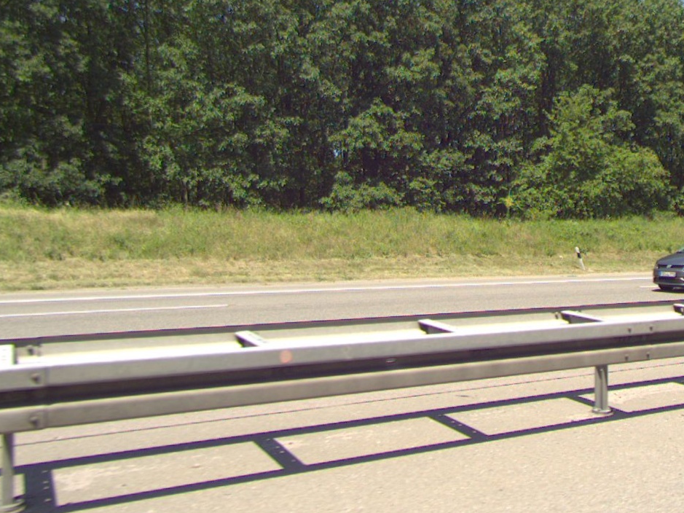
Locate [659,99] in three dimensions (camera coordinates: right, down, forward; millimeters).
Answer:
(22903, -10830, 49149)

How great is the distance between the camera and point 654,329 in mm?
5246

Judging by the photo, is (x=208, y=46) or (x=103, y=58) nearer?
(x=103, y=58)

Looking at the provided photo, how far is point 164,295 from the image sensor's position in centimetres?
1631

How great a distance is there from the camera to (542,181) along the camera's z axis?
148 feet

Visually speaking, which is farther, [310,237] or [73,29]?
[73,29]

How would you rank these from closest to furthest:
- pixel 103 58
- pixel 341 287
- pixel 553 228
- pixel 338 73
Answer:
1. pixel 341 287
2. pixel 553 228
3. pixel 103 58
4. pixel 338 73

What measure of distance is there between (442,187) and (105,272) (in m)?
23.5

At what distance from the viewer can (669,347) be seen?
527 cm

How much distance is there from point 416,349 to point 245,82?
1516 inches

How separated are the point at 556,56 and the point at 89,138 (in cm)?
2929

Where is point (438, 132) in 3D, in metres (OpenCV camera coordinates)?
(6.71, -8.20, 48.55)

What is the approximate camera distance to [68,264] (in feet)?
74.0

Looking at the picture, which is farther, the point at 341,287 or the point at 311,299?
the point at 341,287

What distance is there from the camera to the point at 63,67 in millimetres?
36467

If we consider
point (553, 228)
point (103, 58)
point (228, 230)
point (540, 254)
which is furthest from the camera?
point (103, 58)

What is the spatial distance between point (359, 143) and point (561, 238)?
656 inches

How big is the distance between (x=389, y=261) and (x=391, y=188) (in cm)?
1446

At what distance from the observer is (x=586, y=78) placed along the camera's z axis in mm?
51833

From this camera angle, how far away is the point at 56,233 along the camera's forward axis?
929 inches

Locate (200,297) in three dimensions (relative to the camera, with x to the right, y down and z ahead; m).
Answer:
(-2.94, 0.82, 15.63)

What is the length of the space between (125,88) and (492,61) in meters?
25.7

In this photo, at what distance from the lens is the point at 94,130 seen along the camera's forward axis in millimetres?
36302
